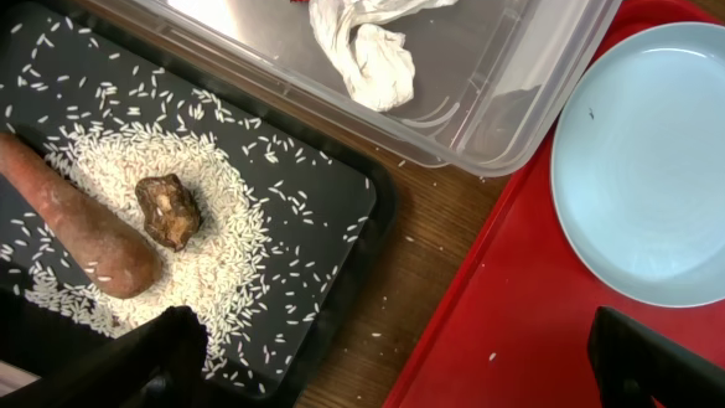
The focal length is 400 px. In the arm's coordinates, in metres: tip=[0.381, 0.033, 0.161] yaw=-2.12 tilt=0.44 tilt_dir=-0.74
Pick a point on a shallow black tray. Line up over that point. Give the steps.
Shallow black tray: at (353, 191)
Spot straight below the gripper: (372, 232)
Gap right in the picture ≈ -0.013 m
Gap up in the picture ≈ 0.026 m
Picture right, in the arm's axes = (cos(yaw), sin(yaw)) = (cos(-2.12), sin(-2.12)) = (-0.522, -0.853)
Picture up, in the arm's axes = (-sin(yaw), cos(yaw)) = (0.853, -0.522)
Move = gap right * picture right + gap up * picture up = -0.013 * (-0.522, -0.853) + 0.026 * (0.853, -0.522) = (0.029, -0.002) m
Target = tip + move = (0.381, 0.033) + (0.029, -0.002) = (0.410, 0.031) m
Length of the move = sqrt(0.029^2 + (-0.002)^2) = 0.029 m
Already lined up (within 0.02 m)? 0.029 >= 0.02, so no
